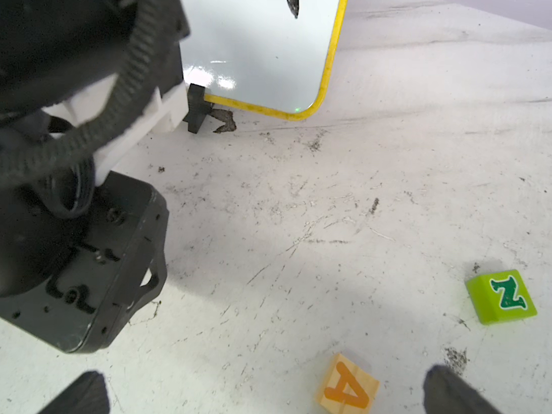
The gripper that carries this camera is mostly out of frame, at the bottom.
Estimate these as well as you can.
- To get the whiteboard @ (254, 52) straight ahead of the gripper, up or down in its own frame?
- up
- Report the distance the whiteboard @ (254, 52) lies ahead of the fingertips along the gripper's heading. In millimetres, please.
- 239mm
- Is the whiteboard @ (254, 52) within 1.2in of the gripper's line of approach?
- nope
